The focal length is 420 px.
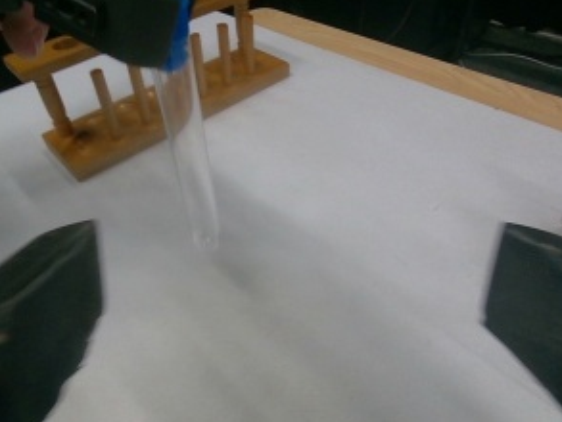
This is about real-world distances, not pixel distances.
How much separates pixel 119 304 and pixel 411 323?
0.557 ft

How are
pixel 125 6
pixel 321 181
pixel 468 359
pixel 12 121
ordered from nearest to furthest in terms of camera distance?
pixel 125 6
pixel 468 359
pixel 321 181
pixel 12 121

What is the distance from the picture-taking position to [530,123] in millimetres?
372

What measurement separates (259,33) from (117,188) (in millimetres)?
309

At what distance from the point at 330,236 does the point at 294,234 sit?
24 millimetres

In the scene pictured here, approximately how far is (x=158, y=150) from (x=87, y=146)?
5.8 centimetres

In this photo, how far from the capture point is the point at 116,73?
45.4cm

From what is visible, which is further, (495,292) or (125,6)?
(125,6)

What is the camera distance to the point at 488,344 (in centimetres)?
22.8

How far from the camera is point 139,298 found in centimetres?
24.8

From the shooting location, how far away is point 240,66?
1.383 feet

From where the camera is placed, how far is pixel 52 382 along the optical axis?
6.6 centimetres

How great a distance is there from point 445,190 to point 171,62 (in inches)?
9.53

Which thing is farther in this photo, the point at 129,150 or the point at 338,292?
the point at 129,150

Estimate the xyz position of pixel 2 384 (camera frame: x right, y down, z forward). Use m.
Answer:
(-0.039, 0.024, 0.055)

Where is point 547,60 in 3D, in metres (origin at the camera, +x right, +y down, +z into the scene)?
(1.067, -0.605, 1.755)

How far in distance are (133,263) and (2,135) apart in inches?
8.91

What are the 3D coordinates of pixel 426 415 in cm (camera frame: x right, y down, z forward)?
(6.9, 9.7, 20.1)

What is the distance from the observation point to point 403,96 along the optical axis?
0.41m

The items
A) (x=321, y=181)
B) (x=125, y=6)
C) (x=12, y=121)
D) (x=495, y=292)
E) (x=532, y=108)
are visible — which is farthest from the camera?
(x=532, y=108)

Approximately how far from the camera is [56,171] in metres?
0.34

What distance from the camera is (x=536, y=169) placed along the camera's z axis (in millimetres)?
329

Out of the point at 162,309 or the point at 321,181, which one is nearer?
the point at 162,309
